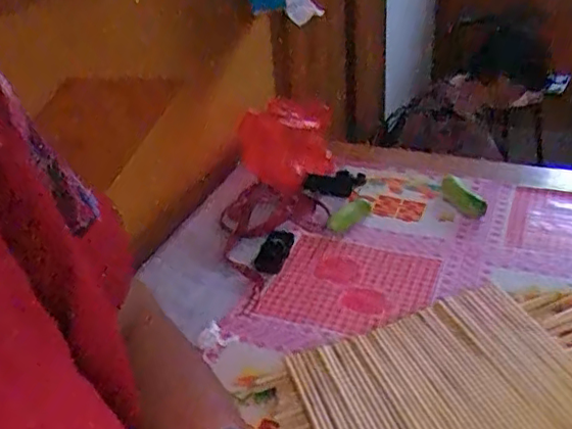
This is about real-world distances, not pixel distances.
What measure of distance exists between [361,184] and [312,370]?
1.631ft

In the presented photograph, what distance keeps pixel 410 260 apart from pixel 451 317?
15.3 centimetres

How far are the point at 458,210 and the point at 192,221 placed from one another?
20.72 inches

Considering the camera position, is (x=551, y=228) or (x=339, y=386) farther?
(x=551, y=228)

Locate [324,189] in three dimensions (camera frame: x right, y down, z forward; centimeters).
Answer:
(7.9, -5.1, 124.3)

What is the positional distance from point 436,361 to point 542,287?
243 mm

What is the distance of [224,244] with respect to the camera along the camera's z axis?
1166 millimetres

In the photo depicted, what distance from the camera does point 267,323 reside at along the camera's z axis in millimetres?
1003

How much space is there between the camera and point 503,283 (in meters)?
1.017

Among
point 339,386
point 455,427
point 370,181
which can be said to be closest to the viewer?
point 455,427

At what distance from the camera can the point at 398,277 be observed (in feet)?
3.475

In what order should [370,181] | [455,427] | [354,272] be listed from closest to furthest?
1. [455,427]
2. [354,272]
3. [370,181]

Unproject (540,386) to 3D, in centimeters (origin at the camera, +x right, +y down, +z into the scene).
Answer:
(33.5, 22.6, 79.6)

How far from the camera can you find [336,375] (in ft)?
2.886

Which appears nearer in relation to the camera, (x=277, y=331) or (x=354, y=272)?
(x=277, y=331)

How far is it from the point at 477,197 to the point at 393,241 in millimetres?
180

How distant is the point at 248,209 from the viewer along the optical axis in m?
1.274

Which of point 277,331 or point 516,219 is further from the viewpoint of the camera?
point 516,219

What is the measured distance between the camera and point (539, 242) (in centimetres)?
106.1

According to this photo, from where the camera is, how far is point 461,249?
108.6cm

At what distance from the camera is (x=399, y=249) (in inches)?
43.10

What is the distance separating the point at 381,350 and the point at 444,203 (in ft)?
1.327

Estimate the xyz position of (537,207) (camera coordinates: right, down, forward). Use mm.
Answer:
(468, -12, 1124)
